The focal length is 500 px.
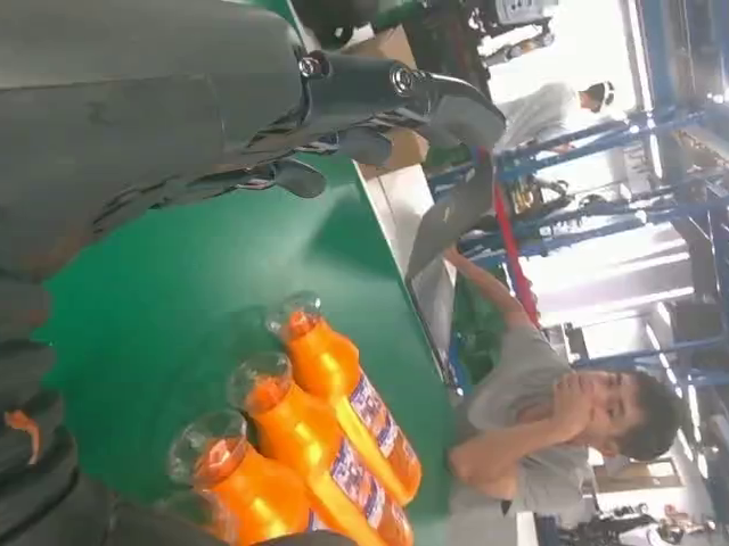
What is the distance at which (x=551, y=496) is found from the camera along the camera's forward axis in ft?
3.259

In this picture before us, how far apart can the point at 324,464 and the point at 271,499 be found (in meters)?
0.087

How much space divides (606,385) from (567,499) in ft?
0.824

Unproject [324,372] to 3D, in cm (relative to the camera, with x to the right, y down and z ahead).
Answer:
(-4.2, 10.6, 52.4)

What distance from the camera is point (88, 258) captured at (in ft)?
1.163

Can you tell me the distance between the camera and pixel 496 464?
3.048ft

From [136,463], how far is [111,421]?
0.034 metres

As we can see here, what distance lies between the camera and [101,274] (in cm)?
36.1

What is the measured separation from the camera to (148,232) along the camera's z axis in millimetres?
414

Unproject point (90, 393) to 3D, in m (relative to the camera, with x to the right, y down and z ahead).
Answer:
(-0.178, 0.078, 0.325)

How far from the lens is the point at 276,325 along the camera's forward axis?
0.531 meters

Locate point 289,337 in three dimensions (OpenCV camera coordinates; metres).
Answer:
(-0.078, 0.068, 0.523)

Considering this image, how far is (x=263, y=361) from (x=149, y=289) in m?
0.125

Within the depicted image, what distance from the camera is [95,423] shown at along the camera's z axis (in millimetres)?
320

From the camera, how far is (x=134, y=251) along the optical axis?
1.294 ft

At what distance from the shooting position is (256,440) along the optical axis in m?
0.456
